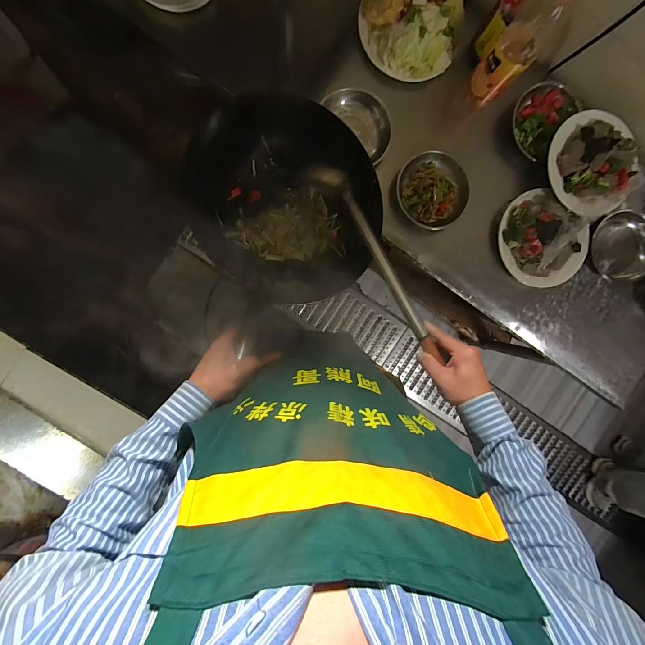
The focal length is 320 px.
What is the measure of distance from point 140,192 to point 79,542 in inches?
74.77

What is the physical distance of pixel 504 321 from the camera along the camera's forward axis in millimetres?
817

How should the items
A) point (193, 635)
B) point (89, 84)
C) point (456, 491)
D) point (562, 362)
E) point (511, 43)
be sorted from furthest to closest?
point (89, 84) > point (562, 362) > point (511, 43) > point (456, 491) > point (193, 635)

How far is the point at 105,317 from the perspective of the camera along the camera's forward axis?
5.359ft

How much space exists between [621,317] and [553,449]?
128.0cm

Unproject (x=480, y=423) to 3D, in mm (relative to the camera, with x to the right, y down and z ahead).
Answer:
(227, 145, 454)

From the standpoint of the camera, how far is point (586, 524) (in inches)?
77.10

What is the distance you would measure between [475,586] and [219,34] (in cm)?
131.8

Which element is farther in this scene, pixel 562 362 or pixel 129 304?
pixel 129 304

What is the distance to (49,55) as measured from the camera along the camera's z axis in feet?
4.547

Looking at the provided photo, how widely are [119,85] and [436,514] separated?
211.4cm

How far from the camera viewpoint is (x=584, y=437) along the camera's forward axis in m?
1.737

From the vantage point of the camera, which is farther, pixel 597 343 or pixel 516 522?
pixel 597 343

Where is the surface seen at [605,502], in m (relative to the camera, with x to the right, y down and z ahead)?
(1.566, 0.999, 1.751)

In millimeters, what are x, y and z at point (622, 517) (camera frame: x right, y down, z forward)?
(1635, 1063, 1725)

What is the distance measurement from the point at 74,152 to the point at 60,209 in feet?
0.966

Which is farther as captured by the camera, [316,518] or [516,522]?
[516,522]

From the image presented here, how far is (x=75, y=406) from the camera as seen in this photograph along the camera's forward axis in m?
0.769

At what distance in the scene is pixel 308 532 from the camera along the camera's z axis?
22.0cm

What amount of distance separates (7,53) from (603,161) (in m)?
2.220

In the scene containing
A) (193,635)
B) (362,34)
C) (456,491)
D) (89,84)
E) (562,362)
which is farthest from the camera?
(89,84)

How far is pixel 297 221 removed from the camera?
0.682 m

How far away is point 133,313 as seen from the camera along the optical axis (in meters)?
1.692
